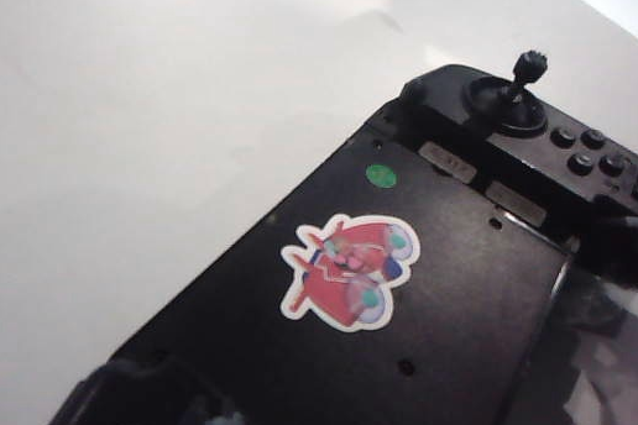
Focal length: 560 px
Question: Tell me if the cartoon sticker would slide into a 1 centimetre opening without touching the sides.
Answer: no

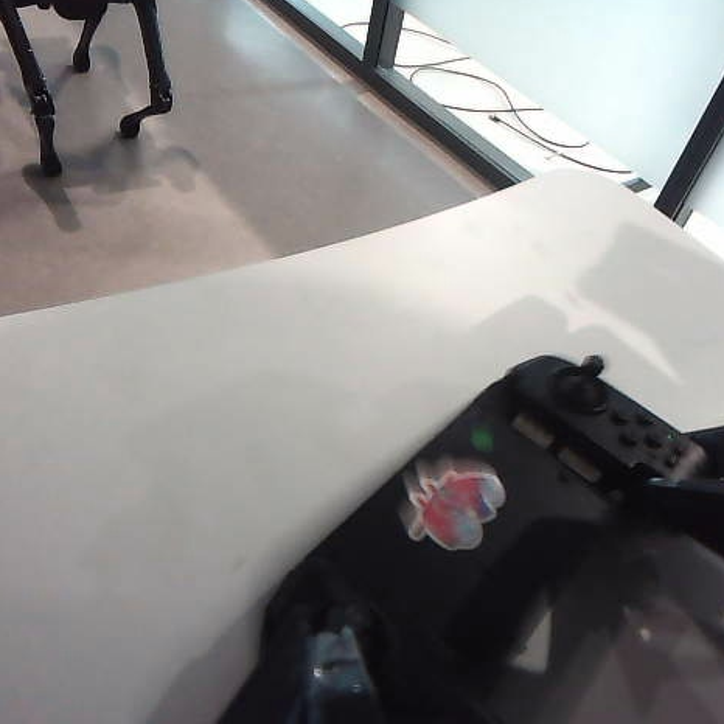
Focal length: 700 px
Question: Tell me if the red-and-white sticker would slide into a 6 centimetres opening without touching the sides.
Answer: yes

